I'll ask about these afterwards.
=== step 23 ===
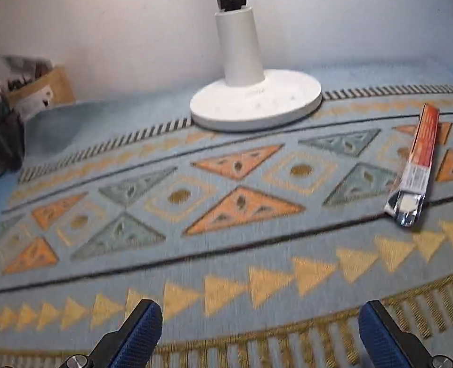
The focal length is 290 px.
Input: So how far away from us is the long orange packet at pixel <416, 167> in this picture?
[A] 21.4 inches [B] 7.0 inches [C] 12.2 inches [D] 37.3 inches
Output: [B] 7.0 inches
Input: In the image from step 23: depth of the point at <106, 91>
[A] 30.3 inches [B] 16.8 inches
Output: [B] 16.8 inches
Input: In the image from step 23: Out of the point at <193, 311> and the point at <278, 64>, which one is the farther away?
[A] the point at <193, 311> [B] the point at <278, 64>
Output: [B] the point at <278, 64>
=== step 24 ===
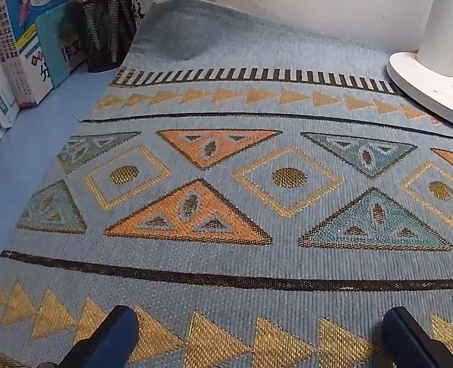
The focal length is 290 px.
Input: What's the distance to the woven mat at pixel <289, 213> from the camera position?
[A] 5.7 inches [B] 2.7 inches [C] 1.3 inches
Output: [A] 5.7 inches
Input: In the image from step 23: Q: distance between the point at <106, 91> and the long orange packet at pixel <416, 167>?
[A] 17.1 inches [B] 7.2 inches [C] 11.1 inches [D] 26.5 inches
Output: [A] 17.1 inches
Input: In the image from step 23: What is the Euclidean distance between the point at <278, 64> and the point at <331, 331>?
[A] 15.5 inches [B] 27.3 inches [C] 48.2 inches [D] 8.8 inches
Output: [A] 15.5 inches
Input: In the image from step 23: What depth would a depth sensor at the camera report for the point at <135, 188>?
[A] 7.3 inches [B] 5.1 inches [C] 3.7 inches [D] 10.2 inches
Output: [D] 10.2 inches
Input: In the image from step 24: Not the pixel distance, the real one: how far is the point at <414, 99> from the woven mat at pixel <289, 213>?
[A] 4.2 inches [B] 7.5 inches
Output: [B] 7.5 inches
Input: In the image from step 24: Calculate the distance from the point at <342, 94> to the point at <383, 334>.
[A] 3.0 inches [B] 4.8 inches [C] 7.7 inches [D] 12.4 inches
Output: [C] 7.7 inches
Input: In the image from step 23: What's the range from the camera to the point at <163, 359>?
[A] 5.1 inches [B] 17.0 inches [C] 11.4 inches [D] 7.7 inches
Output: [A] 5.1 inches
